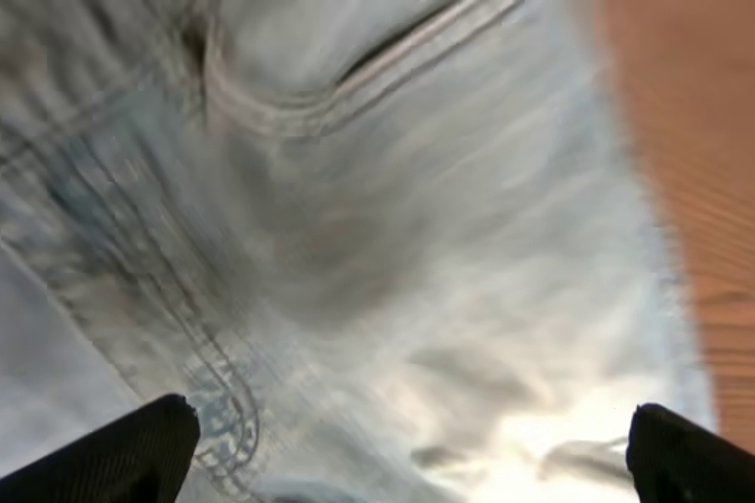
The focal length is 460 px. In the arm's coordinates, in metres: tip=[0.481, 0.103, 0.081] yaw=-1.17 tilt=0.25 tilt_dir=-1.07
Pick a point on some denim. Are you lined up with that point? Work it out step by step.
Denim: at (307, 192)
Going straight down, the gripper lands at: (353, 250)
Error right in the image: about -0.015 m
Error up in the image: about 0.023 m
Image right, in the arm's axes = (cos(yaw), sin(yaw)) = (cos(-1.17), sin(-1.17)) = (0.390, -0.921)
Image up, in the arm's axes = (-sin(yaw), cos(yaw)) = (0.921, 0.390)
Move = error right * image right + error up * image up = -0.015 * (0.390, -0.921) + 0.023 * (0.921, 0.390) = (0.015, 0.023) m
New position = tip + move = (0.481, 0.103) + (0.015, 0.023) = (0.496, 0.126) m
Distance to move = sqrt(0.015^2 + 0.023^2) = 0.027 m
Lined up (within 0.02 m)? 0.027 >= 0.02, so no
